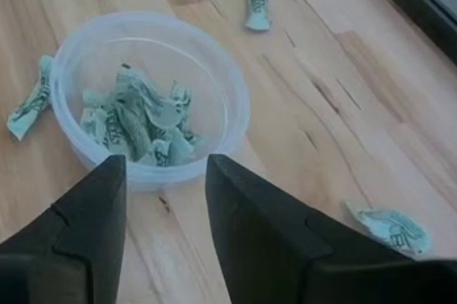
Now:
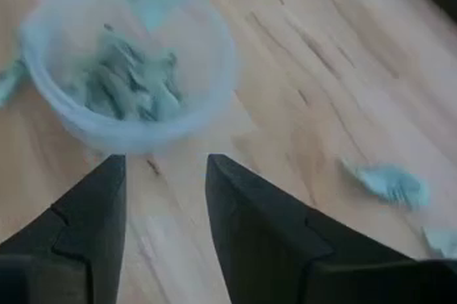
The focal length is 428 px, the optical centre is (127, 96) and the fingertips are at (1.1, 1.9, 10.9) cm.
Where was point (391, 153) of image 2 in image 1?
[395, 198]
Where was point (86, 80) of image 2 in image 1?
[103, 118]
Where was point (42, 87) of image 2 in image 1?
[61, 120]
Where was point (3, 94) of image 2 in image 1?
[24, 127]
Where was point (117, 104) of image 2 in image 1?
[134, 144]
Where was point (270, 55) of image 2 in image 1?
[280, 97]
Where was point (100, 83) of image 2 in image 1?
[117, 122]
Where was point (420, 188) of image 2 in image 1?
[423, 235]
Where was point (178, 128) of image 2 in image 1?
[190, 169]
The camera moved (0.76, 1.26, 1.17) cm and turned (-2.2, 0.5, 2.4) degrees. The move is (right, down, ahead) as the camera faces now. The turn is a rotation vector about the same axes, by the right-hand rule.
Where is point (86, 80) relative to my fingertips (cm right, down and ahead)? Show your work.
Same point in image 1: (103, 118)
Lens distortion: small
Corrected for the turn = (103, 118) rotated by (2.2, -0.5, -2.4) degrees = (100, 103)
Disparity in y = 103 − 80 = 23 px
Pixels from centre = 103 − 96 = 7 px
Depth = (focal length × move down − pixels from centre × move ahead) ÷ disparity = (428 × 1.26 − 7 × 1.17) ÷ 23 = (539.28 − 8.19) ÷ 23 = 531.09 ÷ 23 = 23.1 cm
Right of the camera = (x − centre x) × depth ÷ focal length = (86 − 127) × 23.1 ÷ 428 = -2.2 cm
Down from the camera = (y − centre y) × depth ÷ focal length = (80 − 96) × 23.1 ÷ 428 = -0.9 cm
From the fingertips = (right, down, depth) − fingertips = (-2.2, -0.9, 23.1) − (1.1, 1.9, 10.9) = (-3.3, -2.8, 12.2) cm
Between the fingers? no
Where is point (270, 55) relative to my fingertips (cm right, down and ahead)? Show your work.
Same point in image 1: (280, 97)
Lens distortion: small
Corrected for the turn = (280, 97) rotated by (2.2, -0.5, -2.4) degrees = (276, 74)
Disparity in y = 74 − 55 = 19 px
Pixels from centre = 74 − 96 = -22 px
Depth = (focal length × move down − pixels from centre × move ahead) ÷ disparity = (428 × 1.26 − (-22) × 1.17) ÷ 19 = (539.28 − (-25.74)) ÷ 19 = 565.02 ÷ 19 = 29.7 cm
Right of the camera = (x − centre x) × depth ÷ focal length = (270 − 127) × 29.7 ÷ 428 = 9.9 cm
Down from the camera = (y − centre y) × depth ÷ focal length = (55 − 96) × 29.7 ÷ 428 = -2.8 cm
From the fingertips = (right, down, depth) − fingertips = (9.9, -2.8, 29.7) − (1.1, 1.9, 10.9) = (8.8, -4.7, 18.8) cm
Between the fingers? no
